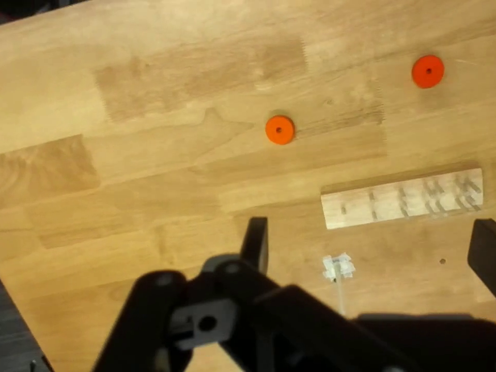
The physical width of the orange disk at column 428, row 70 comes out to 1.5 inches.
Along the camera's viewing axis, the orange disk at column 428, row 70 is 18.4 inches out.
